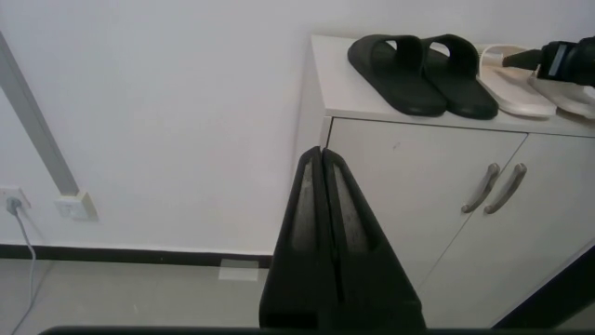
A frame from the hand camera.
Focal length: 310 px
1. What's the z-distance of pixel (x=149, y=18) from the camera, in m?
about 0.445 metres
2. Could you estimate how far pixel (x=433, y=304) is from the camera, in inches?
about 21.7 inches
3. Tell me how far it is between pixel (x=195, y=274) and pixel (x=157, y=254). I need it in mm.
about 111 millimetres
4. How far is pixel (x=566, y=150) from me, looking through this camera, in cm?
about 32.6 centimetres
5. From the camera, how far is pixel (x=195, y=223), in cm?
about 73.0 centimetres
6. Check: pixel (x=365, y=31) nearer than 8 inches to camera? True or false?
false
